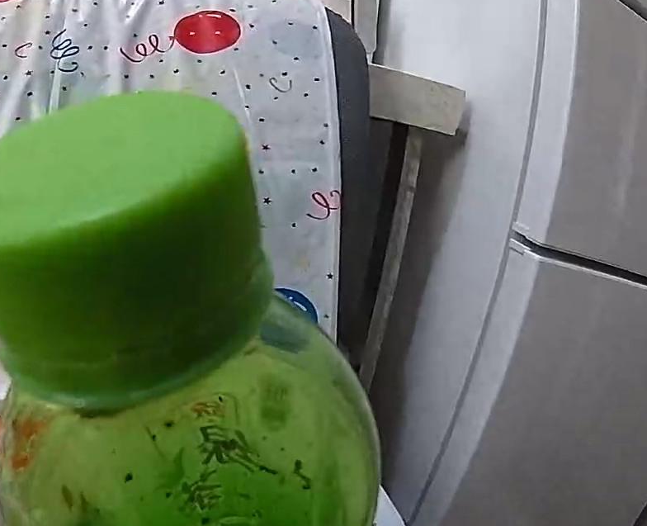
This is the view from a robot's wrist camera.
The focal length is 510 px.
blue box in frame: Nope.
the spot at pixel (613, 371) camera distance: 51 cm.
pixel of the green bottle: (181, 461)
